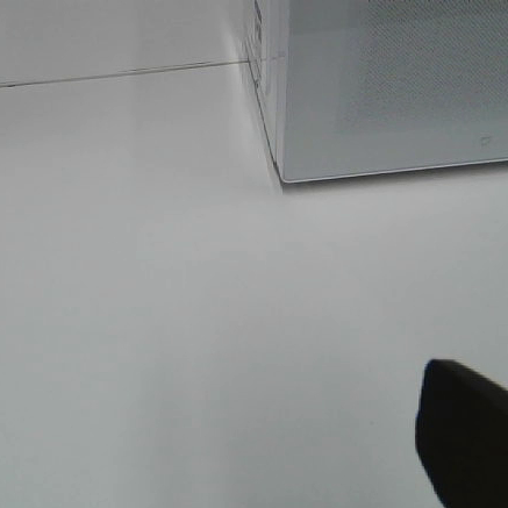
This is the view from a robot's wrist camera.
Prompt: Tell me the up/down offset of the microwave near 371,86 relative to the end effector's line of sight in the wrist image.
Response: Up by 3.4 centimeters.

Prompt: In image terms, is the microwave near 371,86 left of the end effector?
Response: No.

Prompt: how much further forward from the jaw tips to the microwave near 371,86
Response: About 37.2 centimeters.

